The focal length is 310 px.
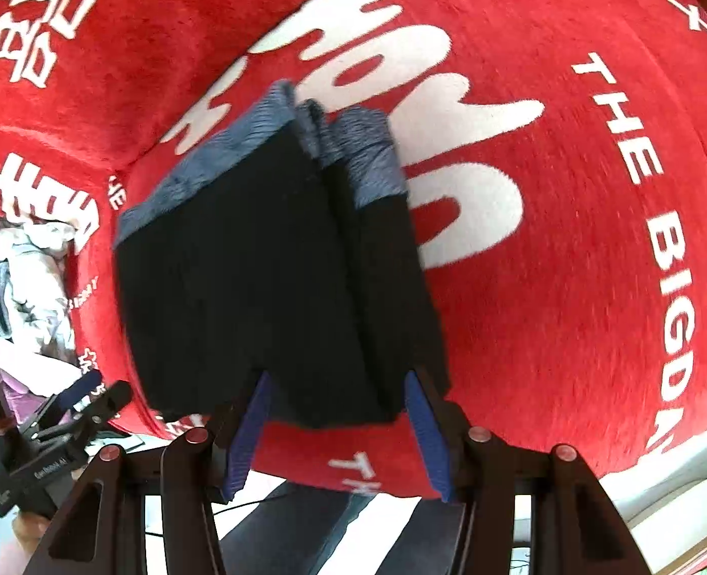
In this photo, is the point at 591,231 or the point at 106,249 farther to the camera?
the point at 106,249

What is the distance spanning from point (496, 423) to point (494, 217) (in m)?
0.125

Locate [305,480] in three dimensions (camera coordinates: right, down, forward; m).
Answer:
(-0.046, 0.193, 0.265)

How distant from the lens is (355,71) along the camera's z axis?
0.645 feet

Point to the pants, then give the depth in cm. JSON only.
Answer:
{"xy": [254, 295], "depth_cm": 15.6}

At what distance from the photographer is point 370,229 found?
140 millimetres

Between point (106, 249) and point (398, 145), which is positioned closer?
point (398, 145)

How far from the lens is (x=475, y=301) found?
0.553ft

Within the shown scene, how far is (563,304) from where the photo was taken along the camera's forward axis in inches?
5.74

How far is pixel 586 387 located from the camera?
0.462 ft

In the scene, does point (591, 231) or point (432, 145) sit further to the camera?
point (432, 145)

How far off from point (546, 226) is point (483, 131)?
0.220ft

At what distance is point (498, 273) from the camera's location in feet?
0.530

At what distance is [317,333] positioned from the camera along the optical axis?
0.142 metres

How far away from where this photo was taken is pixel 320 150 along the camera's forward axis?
141 mm

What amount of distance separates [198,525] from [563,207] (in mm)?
202

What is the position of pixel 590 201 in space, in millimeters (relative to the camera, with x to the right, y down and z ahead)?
(137, -49, 134)
